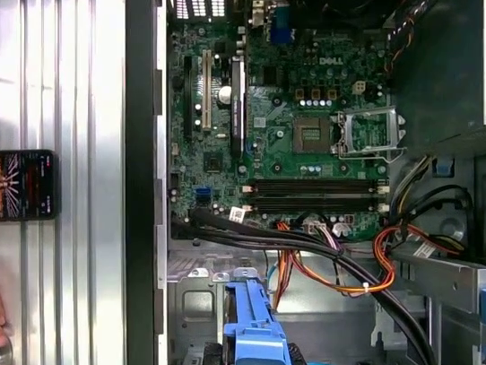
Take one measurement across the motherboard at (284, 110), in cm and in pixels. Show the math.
True size: about 20.9 cm
Opposite edges: (283, 220), (285, 28)
Size in the image = sqrt((285 - 283)^2 + (220 - 28)^2) = 192 px
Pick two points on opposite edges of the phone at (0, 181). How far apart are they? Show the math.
True size: about 7.8 cm
Opposite edges: (0, 150), (1, 219)
Size in the image = sqrt((1 - 0)^2 + (219 - 150)^2) = 69 px
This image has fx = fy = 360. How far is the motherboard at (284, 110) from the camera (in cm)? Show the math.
Depth = focal length * true size / size in the image = 360 * 20.9 / 192 = 39.2 cm
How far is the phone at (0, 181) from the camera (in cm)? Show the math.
Depth = focal length * true size / size in the image = 360 * 7.8 / 69 = 40.7 cm
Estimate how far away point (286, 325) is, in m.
0.414
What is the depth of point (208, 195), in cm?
38.9
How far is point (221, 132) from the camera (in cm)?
39.6
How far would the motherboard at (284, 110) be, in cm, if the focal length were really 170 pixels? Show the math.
Depth = focal length * true size / size in the image = 170 * 20.9 / 192 = 18.5 cm
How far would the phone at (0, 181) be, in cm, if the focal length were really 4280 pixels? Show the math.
Depth = focal length * true size / size in the image = 4280 * 7.8 / 69 = 483.8 cm
